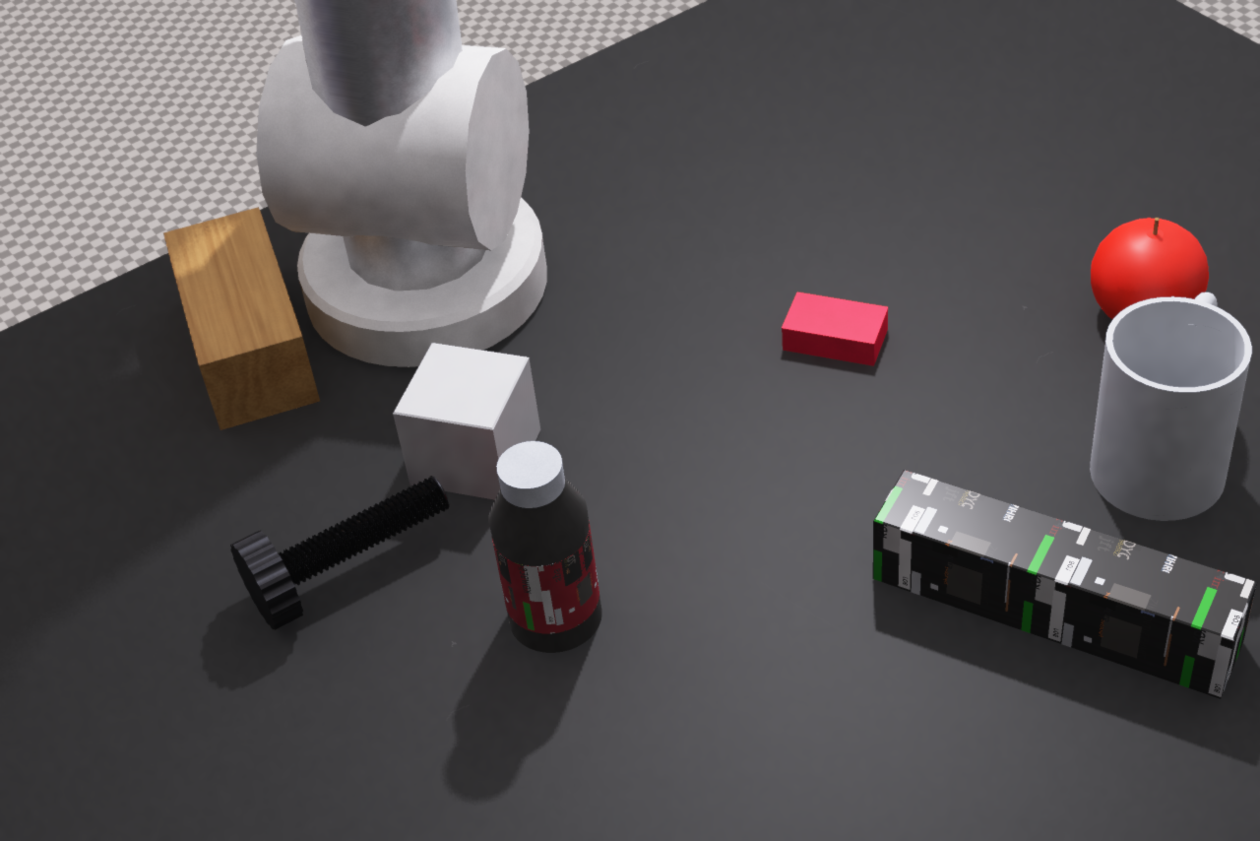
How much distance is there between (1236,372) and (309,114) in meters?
0.49

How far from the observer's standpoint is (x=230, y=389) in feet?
3.40

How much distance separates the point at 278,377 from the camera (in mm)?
1040

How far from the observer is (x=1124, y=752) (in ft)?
2.79

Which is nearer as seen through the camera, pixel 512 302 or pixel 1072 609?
pixel 1072 609

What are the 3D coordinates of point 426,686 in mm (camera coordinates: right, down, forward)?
(-98, 129, 911)

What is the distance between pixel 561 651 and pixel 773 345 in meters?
0.24

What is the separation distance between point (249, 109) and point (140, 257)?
0.33 m

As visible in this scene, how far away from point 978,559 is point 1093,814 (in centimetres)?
12.8

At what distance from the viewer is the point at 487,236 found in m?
1.03

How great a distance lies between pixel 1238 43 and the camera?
1.23 metres

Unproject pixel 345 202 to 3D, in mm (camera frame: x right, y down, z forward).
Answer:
(-154, -118, 1014)

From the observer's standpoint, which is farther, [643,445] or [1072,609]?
[643,445]

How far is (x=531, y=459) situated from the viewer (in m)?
0.86

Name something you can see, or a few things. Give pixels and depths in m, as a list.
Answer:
- mug (1164,426): 0.902 m
- block (835,328): 1.045 m

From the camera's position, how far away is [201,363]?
3.338ft

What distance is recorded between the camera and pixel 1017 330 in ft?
3.46
